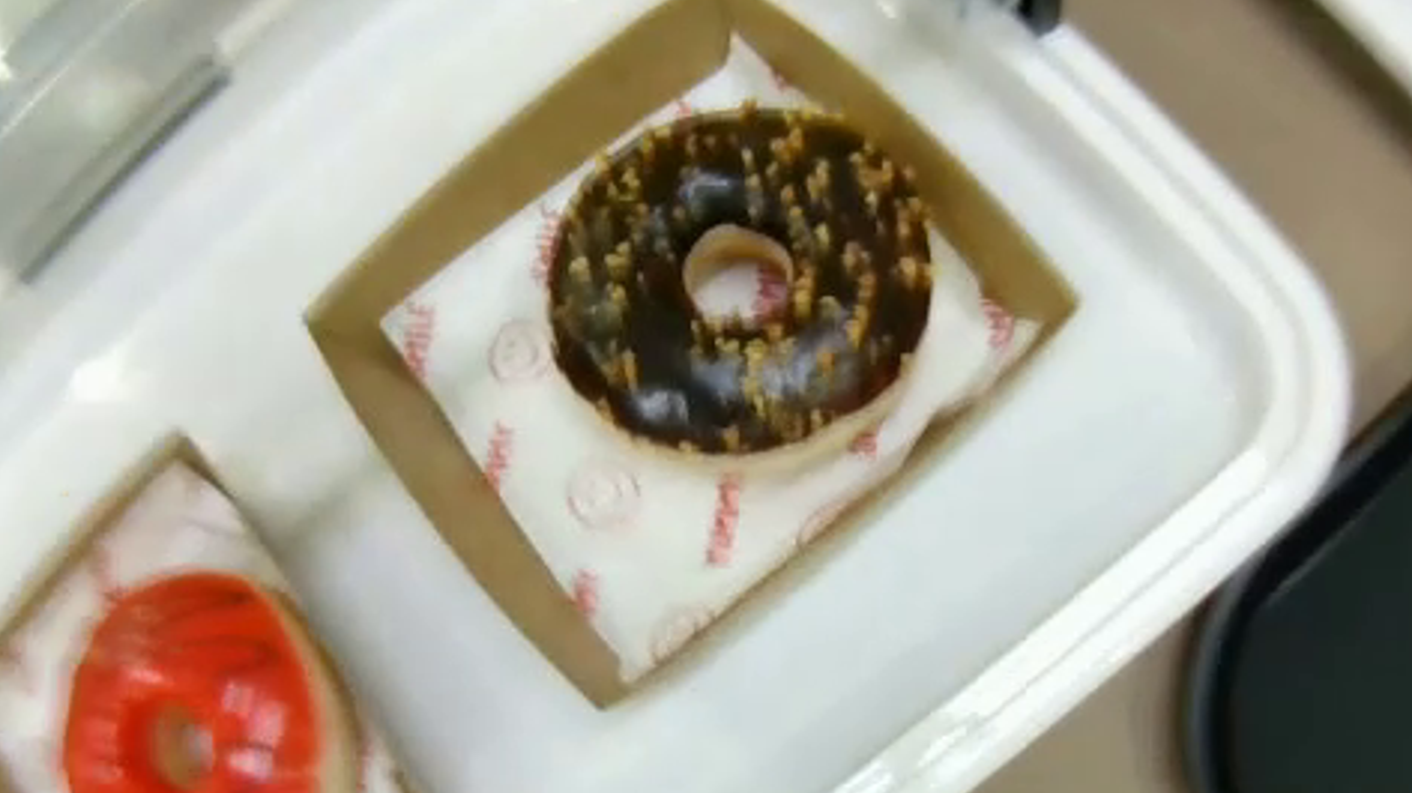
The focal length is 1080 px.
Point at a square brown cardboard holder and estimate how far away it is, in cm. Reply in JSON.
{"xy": [674, 43], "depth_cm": 26.3}
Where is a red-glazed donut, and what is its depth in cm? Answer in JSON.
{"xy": [207, 725], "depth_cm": 25.1}
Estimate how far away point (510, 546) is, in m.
0.27
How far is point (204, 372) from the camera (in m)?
0.31
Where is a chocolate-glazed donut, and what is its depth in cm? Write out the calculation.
Location: (788, 187)
Endpoints: (548, 279), (931, 279)
Span in the image = 931 - 548 = 383 px
Actual span ~ 9.0 cm
Distance = focal length * actual span / span in the image = 1080 * 9.0 / 383 = 25.4 cm
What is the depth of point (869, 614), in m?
0.26
